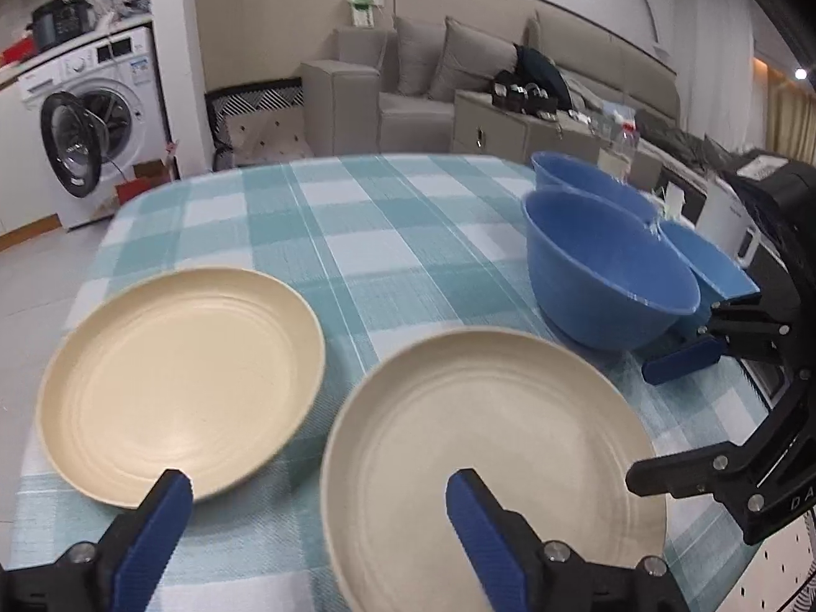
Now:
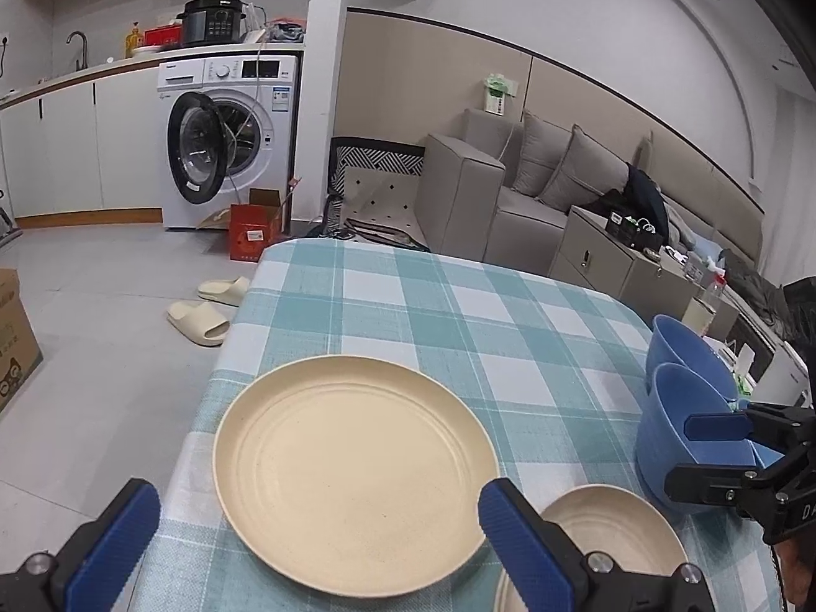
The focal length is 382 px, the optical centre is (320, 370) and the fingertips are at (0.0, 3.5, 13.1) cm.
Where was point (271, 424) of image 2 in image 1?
[96, 364]
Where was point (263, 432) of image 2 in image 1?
[88, 374]
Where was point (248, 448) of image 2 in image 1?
[75, 393]
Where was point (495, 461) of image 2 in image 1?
[317, 331]
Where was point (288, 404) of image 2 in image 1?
[113, 339]
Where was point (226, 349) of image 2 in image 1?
[72, 311]
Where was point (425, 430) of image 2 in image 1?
[248, 322]
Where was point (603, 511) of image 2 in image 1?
[491, 362]
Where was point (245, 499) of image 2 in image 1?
[76, 442]
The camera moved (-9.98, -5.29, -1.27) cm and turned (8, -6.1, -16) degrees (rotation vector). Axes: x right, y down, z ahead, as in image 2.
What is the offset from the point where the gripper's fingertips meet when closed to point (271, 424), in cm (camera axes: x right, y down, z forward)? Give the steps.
Same point in image 1: (96, 364)
Lens distortion: too large to triangulate
Depth ≈ 28.2 cm
Right of the camera = (x - centre x) × depth / focal length = (271 - 320) × 28.2 / 382 = -3.6 cm
Down from the camera = (y - centre y) × depth / focal length = (424 - 370) × 28.2 / 382 = 4.0 cm
From the fingertips = (right, down, depth) - fingertips = (-3.6, 4.0, 28.2) - (0.0, 3.5, 13.1) = (-3.6, 0.5, 15.1) cm
Would the fingertips close on that exact spot? no
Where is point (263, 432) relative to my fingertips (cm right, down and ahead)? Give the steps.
Same point in image 1: (88, 374)
Lens distortion: too large to triangulate
Depth ≈ 27.6 cm
Right of the camera = (x - centre x) × depth / focal length = (263 - 320) × 27.6 / 382 = -4.1 cm
Down from the camera = (y - centre y) × depth / focal length = (432 - 370) × 27.6 / 382 = 4.5 cm
From the fingertips = (right, down, depth) - fingertips = (-4.1, 4.5, 27.6) - (0.0, 3.5, 13.1) = (-4.1, 1.0, 14.5) cm
Would the fingertips close on that exact spot? no
